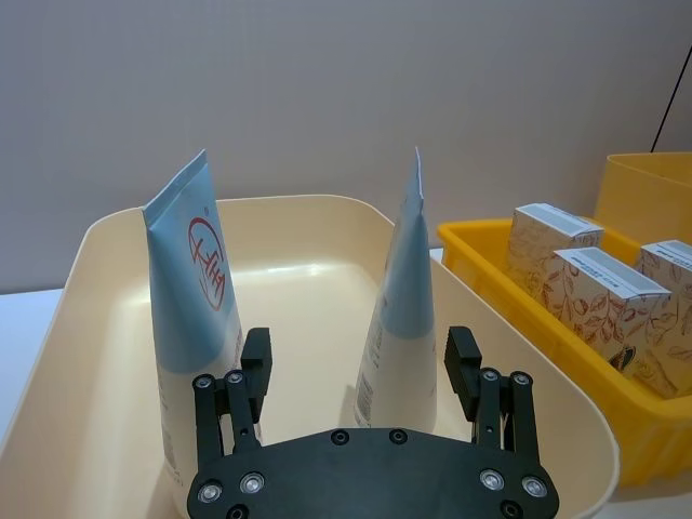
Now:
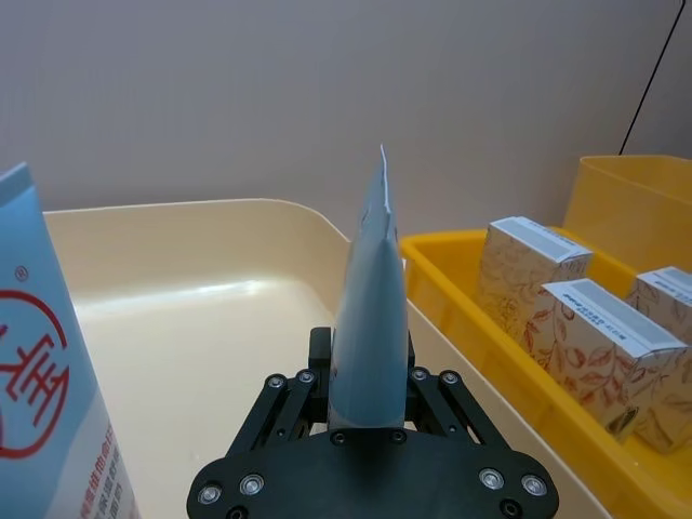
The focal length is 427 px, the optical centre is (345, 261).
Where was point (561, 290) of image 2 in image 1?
[569, 254]
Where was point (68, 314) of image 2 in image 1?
[223, 243]
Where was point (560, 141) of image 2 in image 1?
[588, 140]
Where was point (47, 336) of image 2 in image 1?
[216, 251]
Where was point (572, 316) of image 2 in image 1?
[577, 272]
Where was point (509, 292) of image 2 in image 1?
[533, 266]
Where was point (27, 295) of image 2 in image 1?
[208, 224]
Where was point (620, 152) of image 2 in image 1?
[651, 150]
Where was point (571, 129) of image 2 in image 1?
[599, 129]
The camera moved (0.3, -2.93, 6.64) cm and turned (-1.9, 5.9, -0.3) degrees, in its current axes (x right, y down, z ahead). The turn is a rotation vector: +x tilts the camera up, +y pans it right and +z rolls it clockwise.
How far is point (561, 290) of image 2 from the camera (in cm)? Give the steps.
Match in image 1: (569, 254)
Lens distortion: small
Without the rotation = (569, 254) rotated by (1.9, -5.9, 0.3) degrees = (516, 241)
Disparity in y = 241 − 290 = -49 px
Pixels from centre = 241 − 261 = -20 px
Depth = (focal length × move down − pixels from centre × move ahead) / disparity = (427 × (-2.93) − (-20) × 6.64) / (-49) = (-1251.11 − (-132.8)) / (-49) = -1118.31 / (-49) = 22.8 cm
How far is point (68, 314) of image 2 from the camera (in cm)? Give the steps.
Match in image 1: (223, 243)
Lens distortion: small
Without the rotation = (223, 243) rotated by (1.9, -5.9, 0.3) degrees = (174, 227)
Disparity in x = 174 − 68 = 106 px
Pixels from centre = 174 − 345 = -171 px
Depth = (focal length × move right − pixels from centre × move ahead) / disparity = (427 × 0.3 − (-171) × 6.64) / 106 = (128.1 − (-1135.44)) / 106 = 1263.54 / 106 = 11.9 cm
